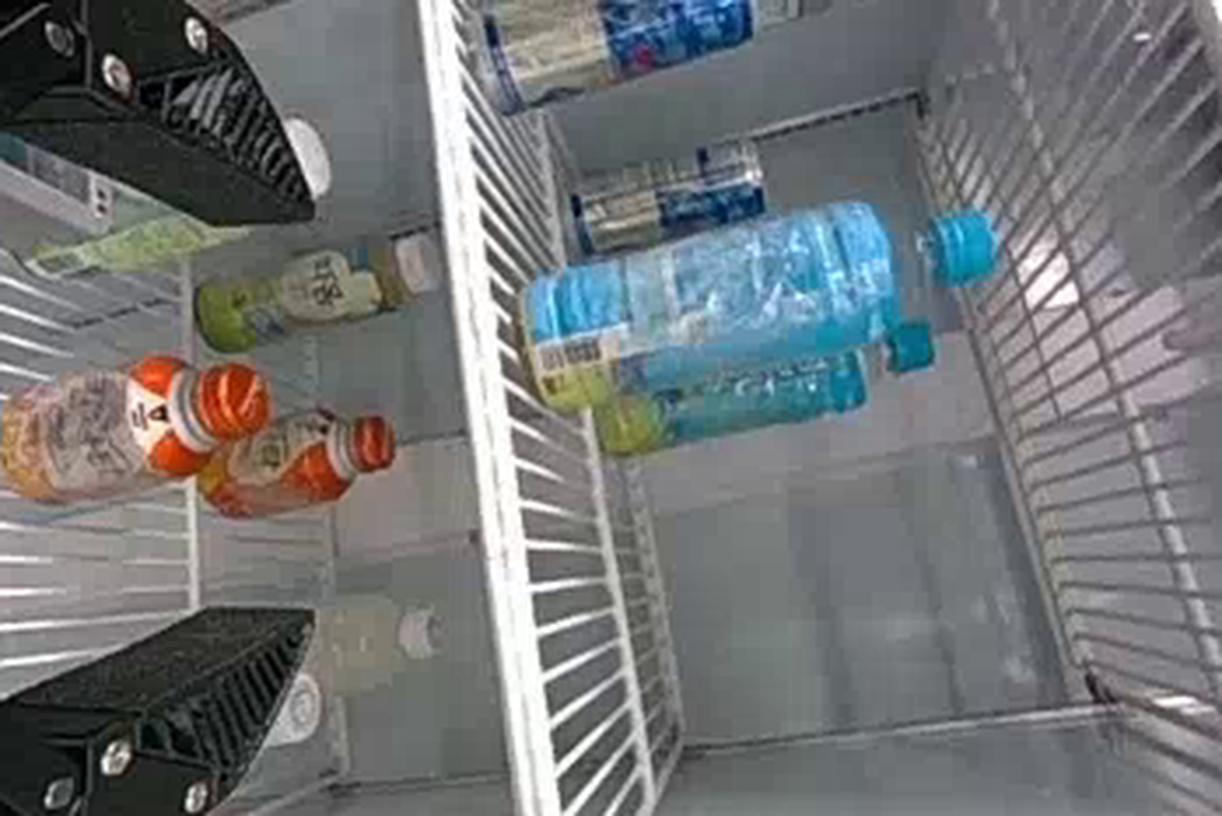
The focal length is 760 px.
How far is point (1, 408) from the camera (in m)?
0.397
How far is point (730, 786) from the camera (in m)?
0.452
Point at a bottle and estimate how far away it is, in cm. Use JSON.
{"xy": [103, 432], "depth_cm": 36.9}
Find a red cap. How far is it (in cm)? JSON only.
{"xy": [232, 400], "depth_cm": 37.5}
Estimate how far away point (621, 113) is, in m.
0.573
